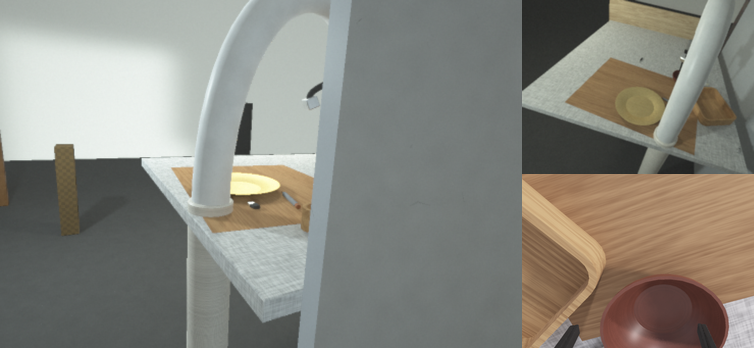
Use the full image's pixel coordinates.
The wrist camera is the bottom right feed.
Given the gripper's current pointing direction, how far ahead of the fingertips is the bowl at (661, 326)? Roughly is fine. Estimated 9 cm.
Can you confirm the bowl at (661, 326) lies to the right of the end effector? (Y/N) Y
